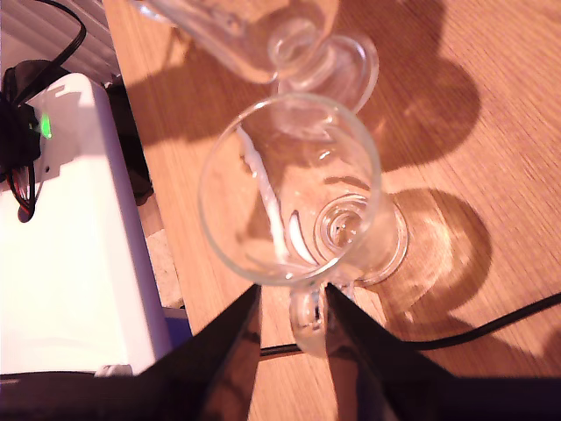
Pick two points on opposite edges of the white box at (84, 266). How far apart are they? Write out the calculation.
Physical size ≈ 24.2 cm
Endpoints: (84, 75), (85, 371)
Apparent size = √((85 - 84)² + (371 - 75)²) = 296 px
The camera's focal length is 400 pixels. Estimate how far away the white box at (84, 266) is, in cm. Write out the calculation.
Depth = focal length × physical size / apparent size = 400 × 24.2 / 296 = 32.7 cm
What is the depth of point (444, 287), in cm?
20.5
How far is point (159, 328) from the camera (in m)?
0.270
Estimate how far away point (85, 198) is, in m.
0.311
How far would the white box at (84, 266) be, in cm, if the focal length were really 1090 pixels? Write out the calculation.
Depth = focal length × physical size / apparent size = 1090 × 24.2 / 296 = 89.1 cm
